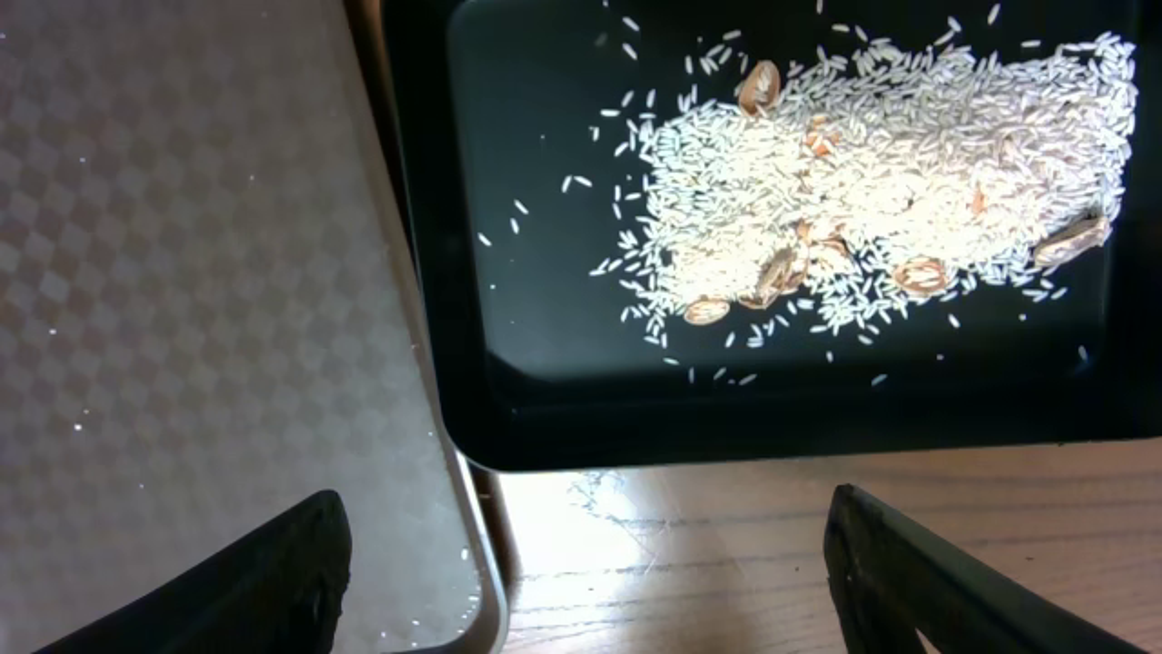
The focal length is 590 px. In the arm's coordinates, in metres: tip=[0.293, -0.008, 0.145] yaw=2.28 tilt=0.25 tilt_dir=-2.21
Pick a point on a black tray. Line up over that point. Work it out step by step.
Black tray: at (563, 393)
Where the gripper would land: (599, 339)
Error right in the image ~ -0.015 m
Error up in the image ~ -0.024 m
Image right, in the arm's axes = (cos(yaw), sin(yaw)) = (cos(2.28), sin(2.28)) = (-0.651, 0.759)
Image up, in the arm's axes = (-sin(yaw), cos(yaw)) = (-0.759, -0.651)
Move = error right * image right + error up * image up = -0.015 * (-0.651, 0.759) + (-0.024) * (-0.759, -0.651) = (0.028, 0.004) m
Goal = tip + move = (0.293, -0.008) + (0.028, 0.004) = (0.321, -0.004) m
Length of the move = sqrt(0.028**2 + 0.004**2) = 0.028 m
Already lined up (within 0.02 m)? 0.028 >= 0.02, so no
